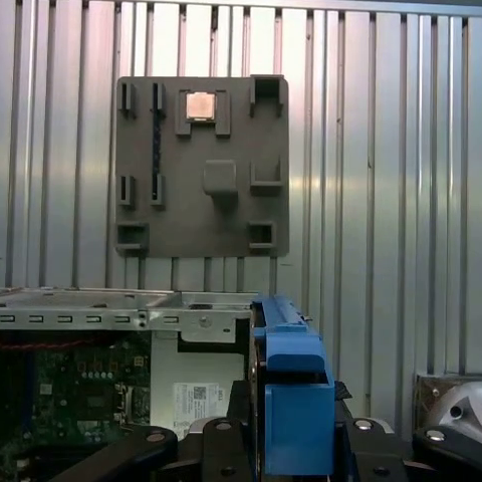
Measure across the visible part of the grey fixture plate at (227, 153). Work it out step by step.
Real size ≈ 21.7 cm
Opposite edges: (202, 77), (202, 256)
Size in pixels = 256 − 77 = 179 px
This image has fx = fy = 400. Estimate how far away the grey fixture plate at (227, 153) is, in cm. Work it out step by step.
Depth = focal length × real size / size in pixels = 400 × 21.7 / 179 = 48.5 cm
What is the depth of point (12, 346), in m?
0.312
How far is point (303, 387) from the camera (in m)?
0.123
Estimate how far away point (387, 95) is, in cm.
49.8
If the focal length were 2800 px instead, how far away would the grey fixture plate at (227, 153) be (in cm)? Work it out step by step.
Depth = focal length × real size / size in pixels = 2800 × 21.7 / 179 = 339.4 cm
